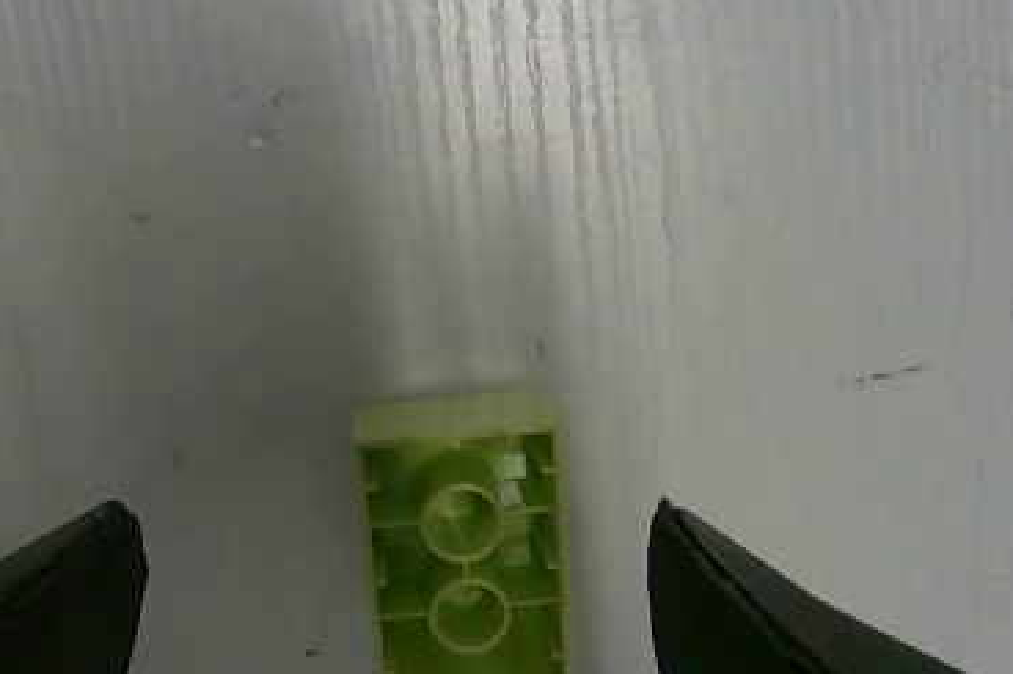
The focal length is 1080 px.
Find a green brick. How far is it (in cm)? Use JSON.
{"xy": [466, 496], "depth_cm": 16.8}
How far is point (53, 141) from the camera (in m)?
0.168
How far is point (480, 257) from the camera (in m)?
0.178
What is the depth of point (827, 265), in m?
0.183
